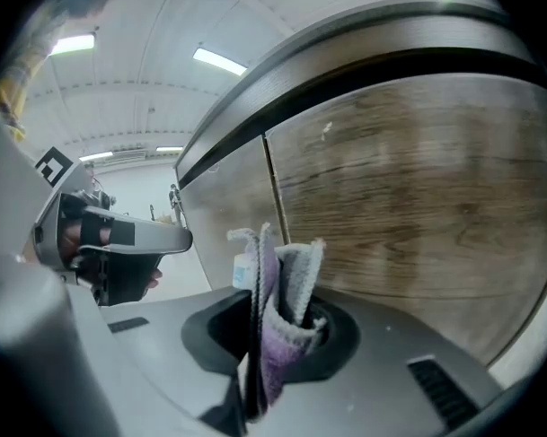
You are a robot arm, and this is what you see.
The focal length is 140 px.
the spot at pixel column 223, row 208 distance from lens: 9.4in
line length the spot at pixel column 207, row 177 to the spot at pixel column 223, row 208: 3.0in
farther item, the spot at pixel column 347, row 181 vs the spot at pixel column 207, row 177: the spot at pixel column 207, row 177
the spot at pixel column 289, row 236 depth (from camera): 6.5in
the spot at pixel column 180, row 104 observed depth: 77.5in
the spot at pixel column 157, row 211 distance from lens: 137.9in
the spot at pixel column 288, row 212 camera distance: 6.2in
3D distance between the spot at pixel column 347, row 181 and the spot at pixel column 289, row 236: 3.6in
